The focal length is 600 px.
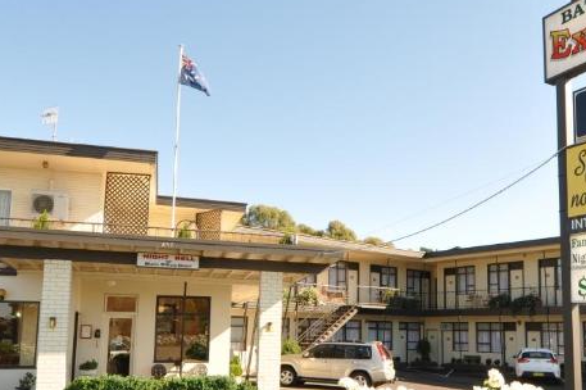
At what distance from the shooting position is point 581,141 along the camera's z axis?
7.35 m

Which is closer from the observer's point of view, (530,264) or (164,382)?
(164,382)

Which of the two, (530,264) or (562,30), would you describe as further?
(530,264)

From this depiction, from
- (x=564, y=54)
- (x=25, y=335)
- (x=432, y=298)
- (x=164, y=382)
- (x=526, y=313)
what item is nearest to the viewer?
(x=564, y=54)

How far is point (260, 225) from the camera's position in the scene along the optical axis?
58077 millimetres

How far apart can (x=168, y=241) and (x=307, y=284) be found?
15.7m

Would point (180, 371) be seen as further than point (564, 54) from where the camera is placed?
Yes

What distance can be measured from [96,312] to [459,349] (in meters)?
24.2

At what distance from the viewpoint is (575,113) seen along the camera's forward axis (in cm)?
763

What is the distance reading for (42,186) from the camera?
20.6 metres

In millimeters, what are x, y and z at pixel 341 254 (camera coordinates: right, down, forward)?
(1298, 1615, 15565)

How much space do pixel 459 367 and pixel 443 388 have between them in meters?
10.5

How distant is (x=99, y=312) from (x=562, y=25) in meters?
14.9

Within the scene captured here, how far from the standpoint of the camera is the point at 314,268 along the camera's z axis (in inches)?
601

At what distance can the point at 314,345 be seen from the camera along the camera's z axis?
959 inches

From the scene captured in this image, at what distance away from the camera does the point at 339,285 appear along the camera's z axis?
34252 mm

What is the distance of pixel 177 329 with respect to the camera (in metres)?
18.1

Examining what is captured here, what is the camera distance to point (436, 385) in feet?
82.3

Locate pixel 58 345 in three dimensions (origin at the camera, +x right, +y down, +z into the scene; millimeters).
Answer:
(-5288, 3468, 13620)

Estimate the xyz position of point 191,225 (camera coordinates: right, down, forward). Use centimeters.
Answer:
(-440, 145, 2668)

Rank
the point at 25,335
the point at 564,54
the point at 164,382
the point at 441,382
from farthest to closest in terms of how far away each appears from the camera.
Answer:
the point at 441,382 → the point at 25,335 → the point at 164,382 → the point at 564,54

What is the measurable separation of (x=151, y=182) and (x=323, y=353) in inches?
367

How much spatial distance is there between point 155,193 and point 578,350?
67.2 ft
